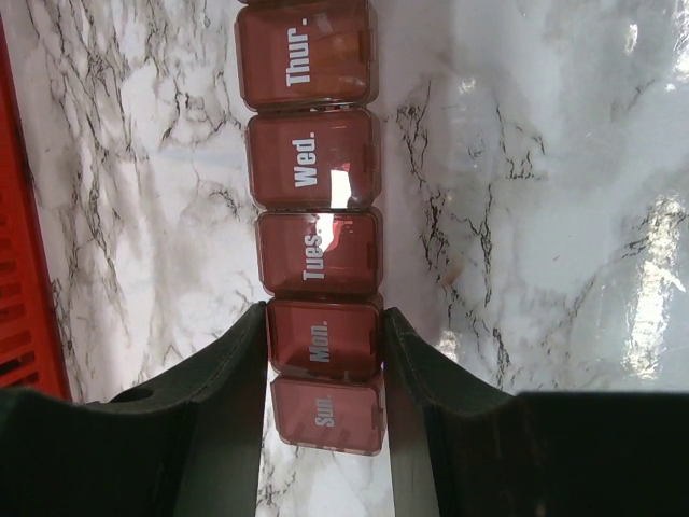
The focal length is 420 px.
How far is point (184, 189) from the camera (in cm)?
22.1
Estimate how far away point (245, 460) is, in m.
0.095
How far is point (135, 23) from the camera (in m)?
0.213
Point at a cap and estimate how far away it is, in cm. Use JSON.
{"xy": [317, 158], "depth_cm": 12.5}
